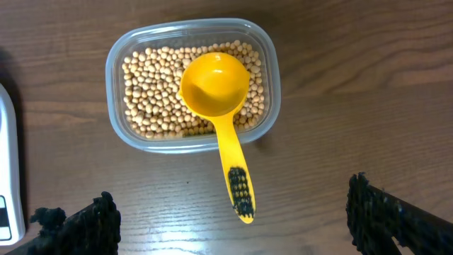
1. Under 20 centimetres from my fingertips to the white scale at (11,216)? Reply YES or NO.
NO
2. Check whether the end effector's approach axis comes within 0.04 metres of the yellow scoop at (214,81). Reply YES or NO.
YES
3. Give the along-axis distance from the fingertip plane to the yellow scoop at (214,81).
Looks like 15.3 centimetres.
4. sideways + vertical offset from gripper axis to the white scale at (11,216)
Shift 24.9 centimetres to the left and 13.5 centimetres down.
